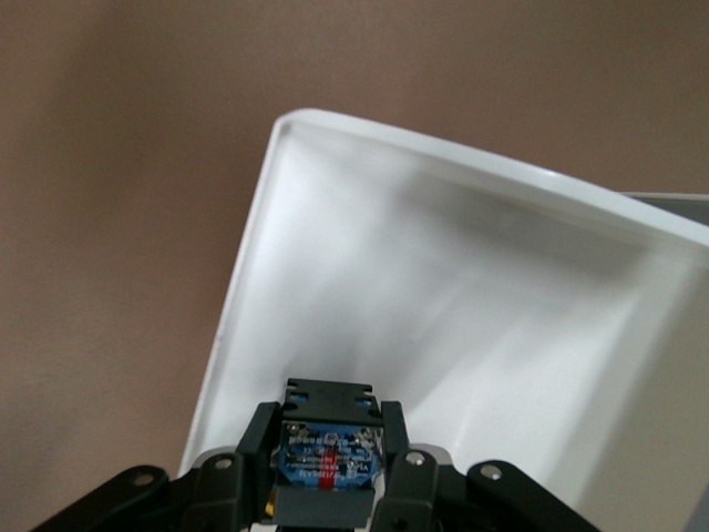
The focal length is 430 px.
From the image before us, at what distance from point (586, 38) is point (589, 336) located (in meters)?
0.301

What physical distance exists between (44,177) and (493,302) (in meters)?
0.345

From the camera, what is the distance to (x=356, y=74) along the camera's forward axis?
0.343 m

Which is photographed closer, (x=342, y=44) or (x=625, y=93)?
(x=342, y=44)

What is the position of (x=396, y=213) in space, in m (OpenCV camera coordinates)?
(0.012, -0.017, 0.137)

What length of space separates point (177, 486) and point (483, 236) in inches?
4.68

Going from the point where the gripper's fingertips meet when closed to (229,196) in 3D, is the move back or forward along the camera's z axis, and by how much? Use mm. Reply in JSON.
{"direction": "forward", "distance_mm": 186}

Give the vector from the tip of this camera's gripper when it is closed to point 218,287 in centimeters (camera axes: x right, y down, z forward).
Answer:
(-10.6, -4.3, 19.9)

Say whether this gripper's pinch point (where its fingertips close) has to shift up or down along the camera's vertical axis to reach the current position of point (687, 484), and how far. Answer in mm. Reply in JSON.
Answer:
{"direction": "down", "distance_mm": 26}

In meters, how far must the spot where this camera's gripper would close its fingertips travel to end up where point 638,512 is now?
0.138

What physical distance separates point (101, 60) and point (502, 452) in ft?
1.198

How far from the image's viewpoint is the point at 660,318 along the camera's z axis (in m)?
0.177

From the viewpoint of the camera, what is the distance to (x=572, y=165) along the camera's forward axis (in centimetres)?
38.5

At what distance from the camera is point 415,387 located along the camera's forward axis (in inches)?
6.04

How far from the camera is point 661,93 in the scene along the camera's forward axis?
15.05 inches

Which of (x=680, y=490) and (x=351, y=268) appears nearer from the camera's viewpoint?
(x=351, y=268)

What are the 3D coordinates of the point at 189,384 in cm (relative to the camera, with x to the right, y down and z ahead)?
(-14.7, 10.2, 37.4)

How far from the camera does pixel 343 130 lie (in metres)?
0.125

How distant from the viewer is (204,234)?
13.90 inches

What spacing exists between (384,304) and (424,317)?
0.051 feet

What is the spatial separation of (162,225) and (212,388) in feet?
0.808

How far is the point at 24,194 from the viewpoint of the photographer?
325mm

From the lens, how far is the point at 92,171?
1.080ft

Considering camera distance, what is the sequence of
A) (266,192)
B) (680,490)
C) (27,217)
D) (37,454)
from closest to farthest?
(266,192), (680,490), (27,217), (37,454)

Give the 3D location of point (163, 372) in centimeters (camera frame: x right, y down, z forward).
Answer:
(-16.8, 9.1, 36.9)

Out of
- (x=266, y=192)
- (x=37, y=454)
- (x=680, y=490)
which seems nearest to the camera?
(x=266, y=192)
